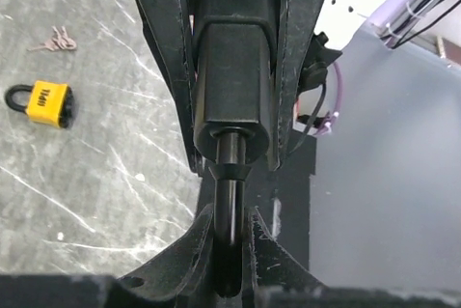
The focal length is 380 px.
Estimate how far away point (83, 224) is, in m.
0.397
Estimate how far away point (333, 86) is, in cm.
64.8
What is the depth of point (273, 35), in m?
0.119
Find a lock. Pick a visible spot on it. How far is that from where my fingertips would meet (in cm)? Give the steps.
Where the fingertips would meet: at (234, 214), depth ≈ 14.9 cm
Lock: at (50, 106), depth ≈ 40.9 cm
Ahead = object depth - fingertip depth = 40.9 - 14.9 = 26.0 cm
Right of the fingertips ≈ -21.1 cm
Down from the fingertips ≈ -8.6 cm
Total distance = √(ahead² + right² + down²) = √(26.0² + (-21.1)² + (-8.6)²) = 34.6 cm
